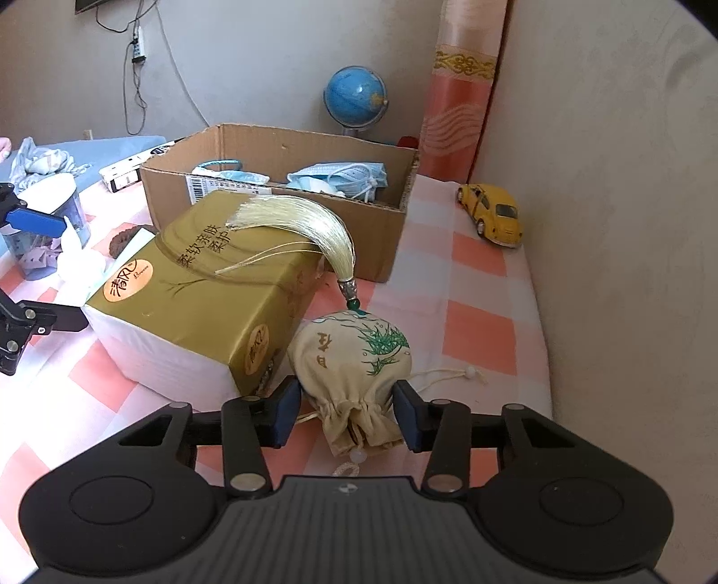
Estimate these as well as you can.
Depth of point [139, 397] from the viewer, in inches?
6

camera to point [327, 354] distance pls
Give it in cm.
13

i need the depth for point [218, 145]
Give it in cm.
33

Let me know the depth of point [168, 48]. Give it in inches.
38

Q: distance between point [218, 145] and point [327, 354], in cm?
32

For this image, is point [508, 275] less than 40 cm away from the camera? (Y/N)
Y.

